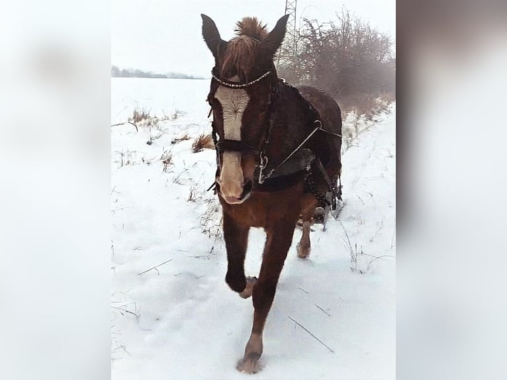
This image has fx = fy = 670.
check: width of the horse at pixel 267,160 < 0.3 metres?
Nope
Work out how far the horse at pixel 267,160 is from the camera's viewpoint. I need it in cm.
329.7 centimetres or so.
